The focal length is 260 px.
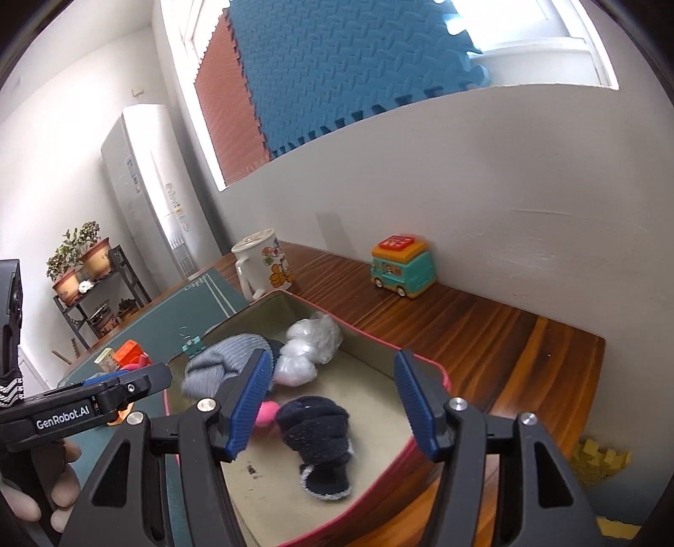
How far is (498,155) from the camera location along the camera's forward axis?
17.1 cm

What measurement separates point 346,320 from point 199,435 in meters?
0.272

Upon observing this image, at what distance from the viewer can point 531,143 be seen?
13.8 cm

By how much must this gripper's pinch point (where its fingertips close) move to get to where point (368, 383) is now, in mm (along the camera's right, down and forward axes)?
(33, 51, 93)

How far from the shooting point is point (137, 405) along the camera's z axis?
0.286 m

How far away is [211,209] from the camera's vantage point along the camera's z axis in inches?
57.47

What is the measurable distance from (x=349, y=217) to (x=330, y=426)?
0.339 meters

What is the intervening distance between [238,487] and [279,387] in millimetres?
115

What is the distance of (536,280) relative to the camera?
0.652 ft

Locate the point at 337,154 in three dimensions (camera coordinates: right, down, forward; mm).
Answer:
(10, -199, 352)

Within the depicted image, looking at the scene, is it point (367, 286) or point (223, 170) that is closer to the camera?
point (367, 286)

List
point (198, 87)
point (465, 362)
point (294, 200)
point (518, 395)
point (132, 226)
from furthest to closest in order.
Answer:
point (132, 226) > point (198, 87) > point (294, 200) > point (465, 362) > point (518, 395)

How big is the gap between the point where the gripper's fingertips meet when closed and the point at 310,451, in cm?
7.5

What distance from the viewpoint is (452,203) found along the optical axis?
0.804 ft

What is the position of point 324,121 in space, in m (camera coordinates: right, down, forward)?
(-0.011, -0.286, 0.383)

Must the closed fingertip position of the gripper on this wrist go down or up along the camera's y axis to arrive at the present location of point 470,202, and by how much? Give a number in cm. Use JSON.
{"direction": "up", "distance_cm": 12.2}

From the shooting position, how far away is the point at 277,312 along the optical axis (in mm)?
328

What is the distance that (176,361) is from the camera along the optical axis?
253mm

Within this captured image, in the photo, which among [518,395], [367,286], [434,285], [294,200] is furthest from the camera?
[294,200]

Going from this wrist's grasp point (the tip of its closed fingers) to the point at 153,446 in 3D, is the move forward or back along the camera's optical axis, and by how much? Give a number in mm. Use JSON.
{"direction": "back", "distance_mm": 71}

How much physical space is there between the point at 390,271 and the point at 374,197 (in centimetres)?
10.7

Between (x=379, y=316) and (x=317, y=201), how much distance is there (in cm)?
27.1

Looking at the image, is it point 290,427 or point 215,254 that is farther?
point 215,254

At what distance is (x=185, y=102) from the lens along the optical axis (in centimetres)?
99.5

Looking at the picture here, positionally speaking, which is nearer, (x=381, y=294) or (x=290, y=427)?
(x=290, y=427)

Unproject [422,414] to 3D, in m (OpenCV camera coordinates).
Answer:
(0.031, 0.043, 0.076)

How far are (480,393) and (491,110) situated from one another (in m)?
0.239
